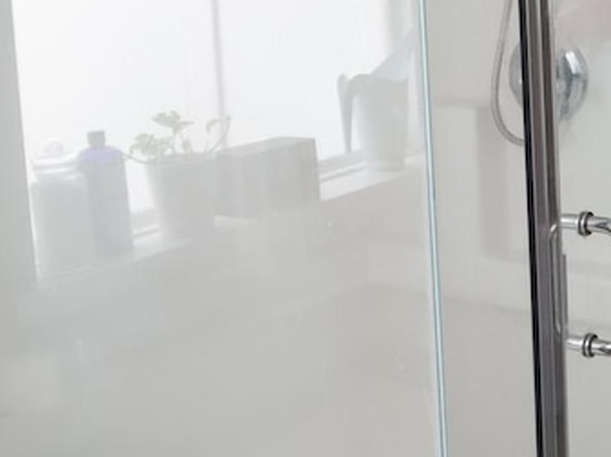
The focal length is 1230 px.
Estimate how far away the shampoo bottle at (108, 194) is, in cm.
163.5
